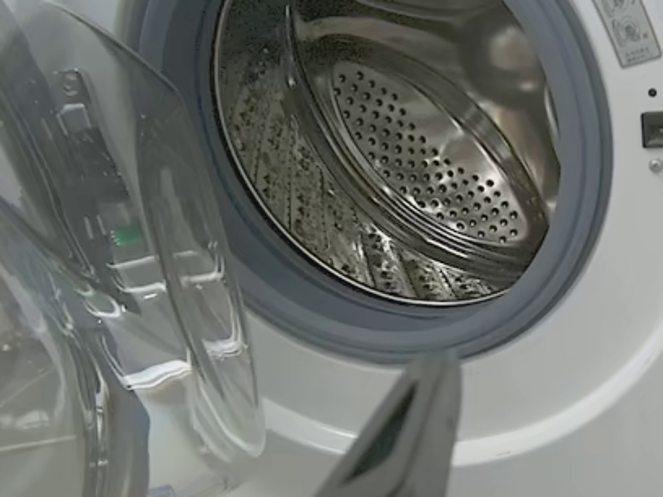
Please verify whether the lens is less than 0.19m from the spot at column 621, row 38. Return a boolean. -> false
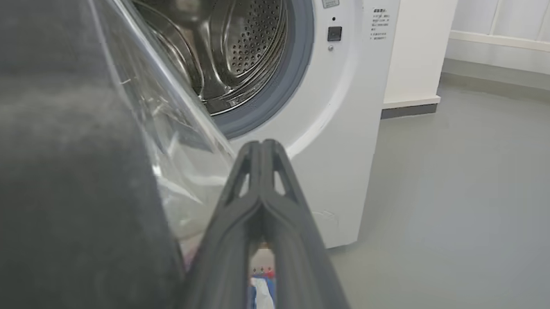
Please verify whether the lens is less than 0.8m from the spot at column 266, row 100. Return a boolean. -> true
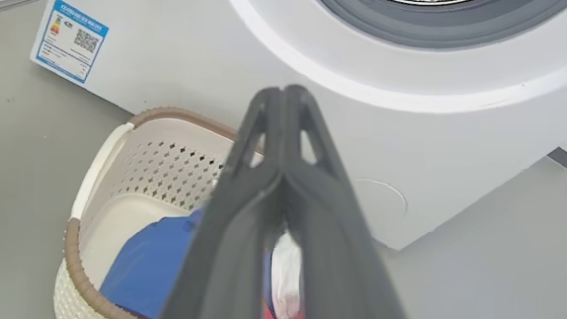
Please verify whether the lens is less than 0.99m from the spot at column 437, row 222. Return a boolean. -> true
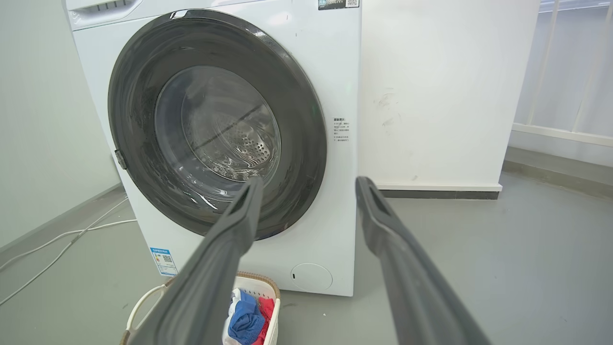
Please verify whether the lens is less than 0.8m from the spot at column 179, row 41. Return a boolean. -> true
